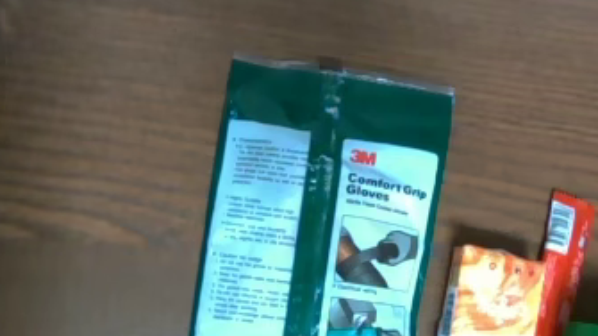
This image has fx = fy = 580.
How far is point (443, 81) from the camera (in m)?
0.377
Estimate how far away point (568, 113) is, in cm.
38.8
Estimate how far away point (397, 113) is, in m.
0.358
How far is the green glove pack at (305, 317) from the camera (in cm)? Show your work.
Actual span ≈ 12.8 cm
Opposite edges: (196, 304), (415, 331)
Span in pixels = √((415 - 196)² + (331 - 304)²) = 221 px
Distance from the camera = focal length × actual span / span in pixels = 580 × 12.8 / 221 = 33.6 cm
